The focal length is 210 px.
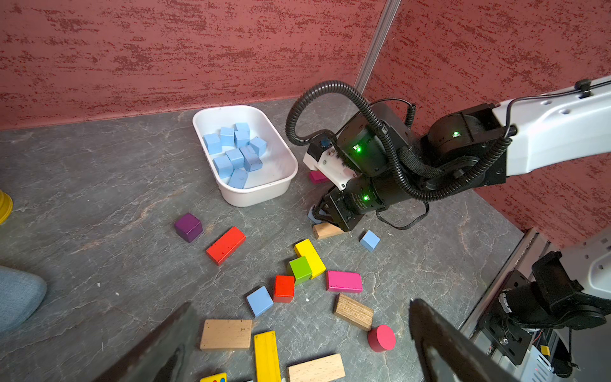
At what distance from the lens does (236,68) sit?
58.8cm

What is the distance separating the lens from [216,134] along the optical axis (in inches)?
19.34

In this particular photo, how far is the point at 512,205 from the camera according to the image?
2.051 feet

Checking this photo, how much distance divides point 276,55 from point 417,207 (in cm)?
55.6

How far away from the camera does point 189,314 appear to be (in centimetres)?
8.9

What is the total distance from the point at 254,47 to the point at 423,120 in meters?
0.603

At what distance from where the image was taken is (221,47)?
532mm

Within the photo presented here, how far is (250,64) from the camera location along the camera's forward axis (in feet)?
1.973

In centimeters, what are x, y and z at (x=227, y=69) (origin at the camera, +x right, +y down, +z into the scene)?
(-20.4, -30.1, 57.5)

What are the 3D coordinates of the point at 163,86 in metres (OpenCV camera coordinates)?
(-0.342, -0.235, 0.523)

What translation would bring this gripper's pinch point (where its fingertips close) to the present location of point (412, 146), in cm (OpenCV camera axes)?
(12.5, -9.7, 15.0)

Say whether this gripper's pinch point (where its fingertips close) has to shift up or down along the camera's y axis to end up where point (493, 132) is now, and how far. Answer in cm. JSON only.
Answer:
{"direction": "up", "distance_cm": 10.2}

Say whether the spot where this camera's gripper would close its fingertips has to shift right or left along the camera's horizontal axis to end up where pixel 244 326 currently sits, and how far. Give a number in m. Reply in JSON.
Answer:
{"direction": "left", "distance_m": 0.076}

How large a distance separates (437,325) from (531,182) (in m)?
0.762

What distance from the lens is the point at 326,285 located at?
1.210 ft

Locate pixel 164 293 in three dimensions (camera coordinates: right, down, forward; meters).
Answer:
(-0.200, 0.141, 0.309)

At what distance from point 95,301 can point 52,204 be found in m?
0.186

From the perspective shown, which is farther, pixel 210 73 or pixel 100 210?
pixel 210 73

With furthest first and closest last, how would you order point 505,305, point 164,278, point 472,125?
point 505,305
point 164,278
point 472,125

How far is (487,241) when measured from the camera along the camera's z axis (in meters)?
0.530

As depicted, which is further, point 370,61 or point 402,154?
point 370,61

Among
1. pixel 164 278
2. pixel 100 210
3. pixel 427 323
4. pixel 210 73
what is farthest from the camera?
pixel 210 73

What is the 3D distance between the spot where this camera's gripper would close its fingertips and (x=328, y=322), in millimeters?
282

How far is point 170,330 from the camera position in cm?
7.7

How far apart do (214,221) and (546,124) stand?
0.447 m

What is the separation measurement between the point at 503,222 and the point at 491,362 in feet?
2.397

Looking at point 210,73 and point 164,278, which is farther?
point 210,73
